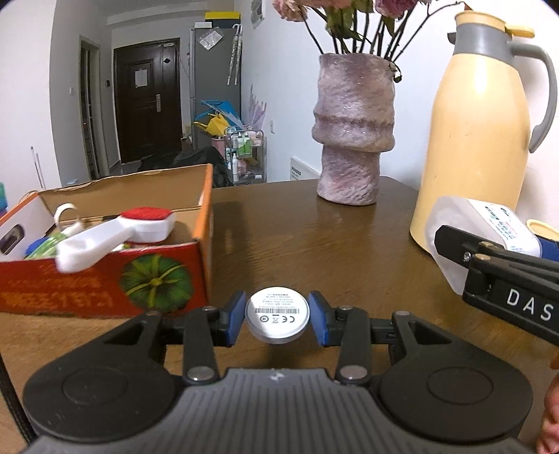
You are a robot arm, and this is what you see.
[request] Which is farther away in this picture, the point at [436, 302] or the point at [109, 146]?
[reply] The point at [109, 146]
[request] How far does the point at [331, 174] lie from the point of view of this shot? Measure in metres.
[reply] About 0.411 m
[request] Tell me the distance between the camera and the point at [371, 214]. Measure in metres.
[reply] About 0.389 m
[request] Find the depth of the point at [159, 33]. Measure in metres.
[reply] About 3.071 m
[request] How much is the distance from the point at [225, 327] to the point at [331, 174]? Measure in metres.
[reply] About 0.356 m
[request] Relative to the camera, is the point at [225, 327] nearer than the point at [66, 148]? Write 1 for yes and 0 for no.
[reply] 1
